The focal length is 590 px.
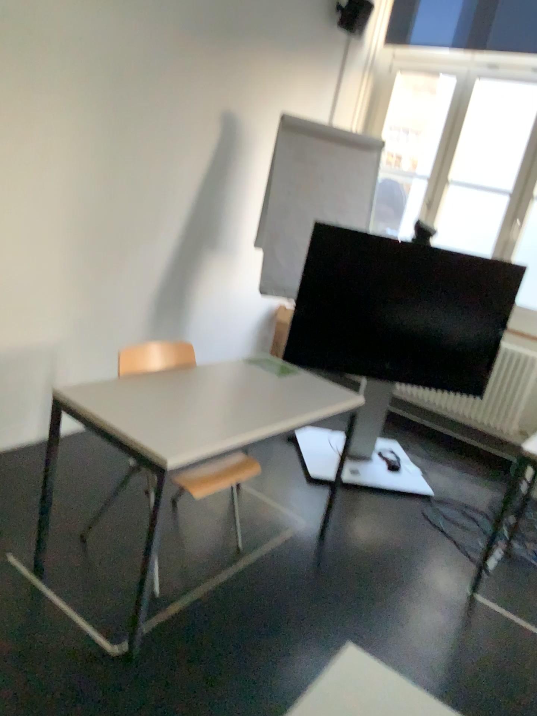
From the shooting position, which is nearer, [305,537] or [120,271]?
[305,537]

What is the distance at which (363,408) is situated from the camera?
146 inches

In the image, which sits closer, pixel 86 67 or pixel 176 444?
pixel 176 444

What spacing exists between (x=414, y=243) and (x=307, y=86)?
4.84 feet

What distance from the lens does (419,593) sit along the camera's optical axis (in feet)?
8.32

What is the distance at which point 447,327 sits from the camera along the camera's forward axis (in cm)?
352

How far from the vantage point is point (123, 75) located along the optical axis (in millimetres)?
2850

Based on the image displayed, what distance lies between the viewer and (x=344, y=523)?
9.75 ft

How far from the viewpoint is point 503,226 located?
13.9ft

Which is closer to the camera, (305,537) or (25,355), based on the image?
(305,537)

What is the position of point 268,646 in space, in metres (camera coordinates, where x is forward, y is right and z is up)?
(2.06, 0.00, -1.03)

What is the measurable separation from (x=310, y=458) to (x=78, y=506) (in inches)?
55.4

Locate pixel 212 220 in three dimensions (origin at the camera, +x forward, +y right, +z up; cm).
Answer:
(377, -35, 82)

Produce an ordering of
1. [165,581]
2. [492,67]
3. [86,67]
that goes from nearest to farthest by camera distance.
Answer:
[165,581], [86,67], [492,67]

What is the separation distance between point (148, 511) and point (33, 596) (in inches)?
18.9

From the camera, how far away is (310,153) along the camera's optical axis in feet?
12.0

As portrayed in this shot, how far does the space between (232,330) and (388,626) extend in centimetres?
242

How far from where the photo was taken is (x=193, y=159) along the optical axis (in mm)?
3430

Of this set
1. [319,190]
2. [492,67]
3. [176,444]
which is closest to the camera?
[176,444]

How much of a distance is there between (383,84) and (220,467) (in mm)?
3580

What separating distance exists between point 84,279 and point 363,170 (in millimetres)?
1881

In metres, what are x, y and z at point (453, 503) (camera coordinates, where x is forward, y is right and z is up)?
(3.40, 1.06, -0.88)

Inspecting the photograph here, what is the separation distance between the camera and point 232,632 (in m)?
2.09
